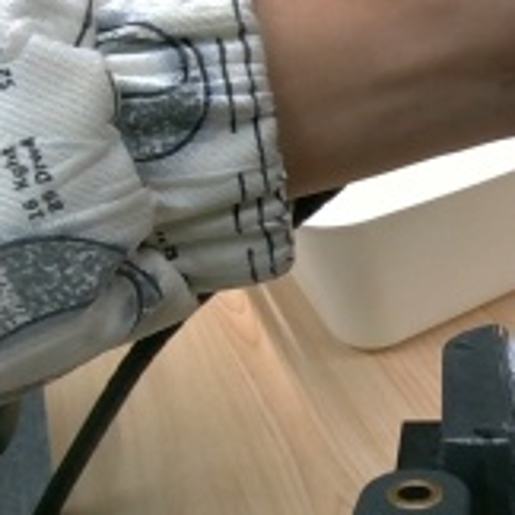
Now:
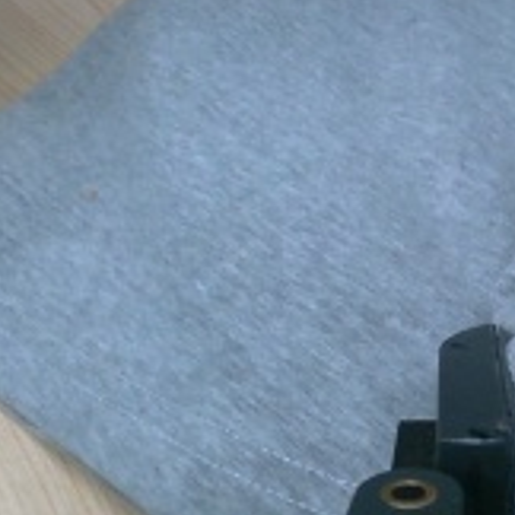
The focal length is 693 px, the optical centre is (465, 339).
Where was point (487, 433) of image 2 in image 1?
on the gripper
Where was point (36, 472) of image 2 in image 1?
out of view
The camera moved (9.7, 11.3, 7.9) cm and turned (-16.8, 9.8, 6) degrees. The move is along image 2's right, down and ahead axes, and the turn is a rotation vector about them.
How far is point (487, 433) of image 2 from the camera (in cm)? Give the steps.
Match in image 1: it moves with the camera, so can't triangulate
Depth ≈ 7.9 cm
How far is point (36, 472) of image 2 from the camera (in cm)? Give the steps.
Match in image 1: out of view, so can't triangulate
Depth ≈ 15.4 cm
